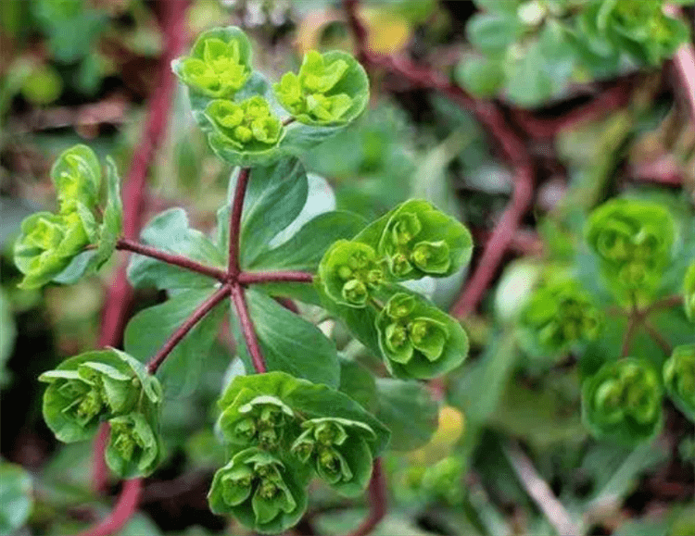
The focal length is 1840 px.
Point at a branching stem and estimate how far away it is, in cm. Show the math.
Pixel: (171, 258)
Endpoints: (118, 242), (226, 277)
Size in the image = √((226 - 118)² + (277 - 242)²) = 114 px
Physical size ≈ 1.7 cm
Distance = focal length · physical size / size in the image = 1840 · 1.7 / 114 = 27.4 cm
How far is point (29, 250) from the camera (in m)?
0.286
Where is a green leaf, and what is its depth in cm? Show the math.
Pixel: (301, 402)
Endpoints: (229, 385), (388, 431)
Size in the image = √((388 - 229)² + (431 - 385)²) = 166 px
Physical size ≈ 2.4 cm
Distance = focal length · physical size / size in the image = 1840 · 2.4 / 166 = 26.6 cm
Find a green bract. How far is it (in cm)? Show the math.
Pixel: (71, 221)
Endpoints: (31, 288), (107, 160)
Size in the image = √((107 - 31)² + (288 - 160)²) = 149 px
Physical size ≈ 2.2 cm
Distance = focal length · physical size / size in the image = 1840 · 2.2 / 149 = 27.2 cm
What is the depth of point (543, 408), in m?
0.405
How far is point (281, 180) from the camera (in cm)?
28.3
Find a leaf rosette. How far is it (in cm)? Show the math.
Pixel: (95, 392)
Endpoints: (43, 409), (153, 377)
Size in the image = √((153 - 43)² + (409 - 377)²) = 115 px
Physical size ≈ 1.7 cm
Distance = focal length · physical size / size in the image = 1840 · 1.7 / 115 = 27.2 cm
